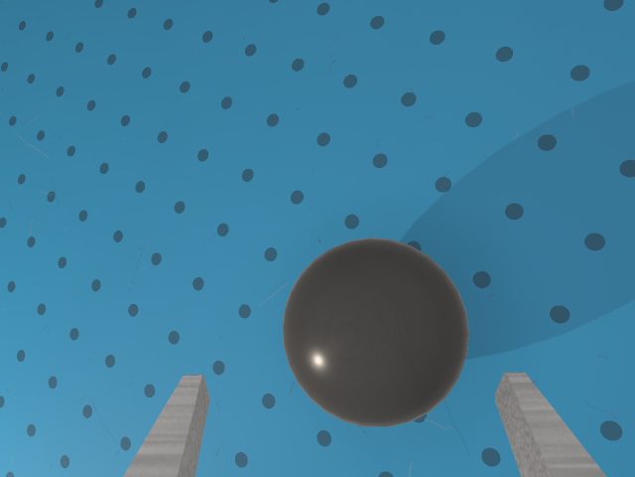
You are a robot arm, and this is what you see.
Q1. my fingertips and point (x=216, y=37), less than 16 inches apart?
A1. yes

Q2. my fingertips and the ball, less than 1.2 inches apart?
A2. yes

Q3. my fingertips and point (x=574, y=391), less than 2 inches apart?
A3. no

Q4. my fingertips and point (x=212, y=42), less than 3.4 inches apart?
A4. no

